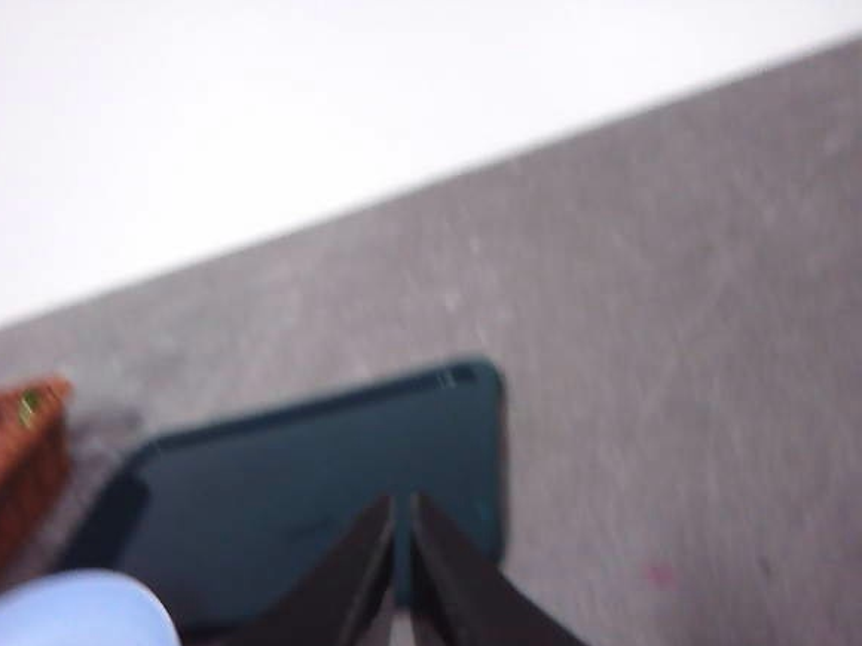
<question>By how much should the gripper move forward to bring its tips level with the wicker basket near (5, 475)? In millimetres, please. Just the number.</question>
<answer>247</answer>
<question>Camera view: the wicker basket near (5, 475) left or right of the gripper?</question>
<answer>left</answer>
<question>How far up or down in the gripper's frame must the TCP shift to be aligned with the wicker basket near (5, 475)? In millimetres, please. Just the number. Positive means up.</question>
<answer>-145</answer>
